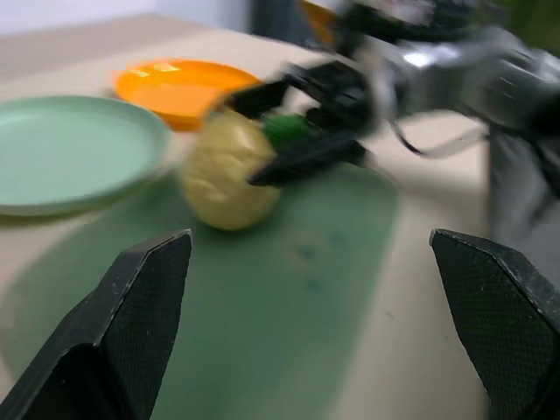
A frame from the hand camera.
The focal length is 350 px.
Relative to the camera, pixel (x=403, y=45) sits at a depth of 10 inches.
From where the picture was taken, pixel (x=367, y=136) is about 10 inches away.
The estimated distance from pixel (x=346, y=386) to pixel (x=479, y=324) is 5 inches.
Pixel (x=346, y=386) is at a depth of 7 inches.
